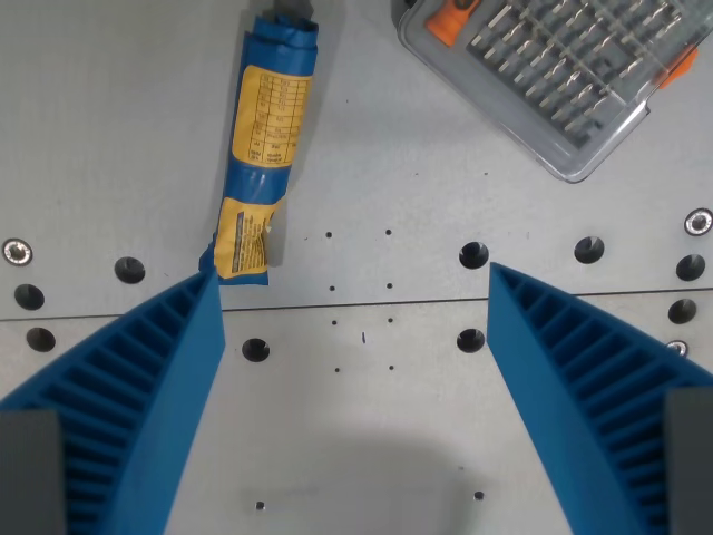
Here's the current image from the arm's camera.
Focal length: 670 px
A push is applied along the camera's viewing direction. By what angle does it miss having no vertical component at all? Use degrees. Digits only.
64
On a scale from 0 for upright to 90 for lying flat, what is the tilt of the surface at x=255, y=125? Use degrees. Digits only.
66
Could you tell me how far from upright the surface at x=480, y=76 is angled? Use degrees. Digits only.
74
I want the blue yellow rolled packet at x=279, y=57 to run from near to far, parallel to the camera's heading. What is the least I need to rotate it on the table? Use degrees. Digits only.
17
